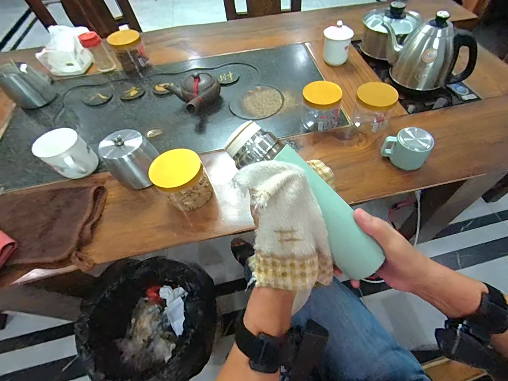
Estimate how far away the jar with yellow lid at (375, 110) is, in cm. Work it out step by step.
Edge pixels: (380, 81), (370, 131)
Real size ≈ 11.1 cm
Size in pixels = √((380 - 370)² + (131 - 81)²) = 51 px
Focal length ≈ 250 px
Distance from the camera = focal length · real size / size in pixels = 250 · 11.1 / 51 = 54.4 cm
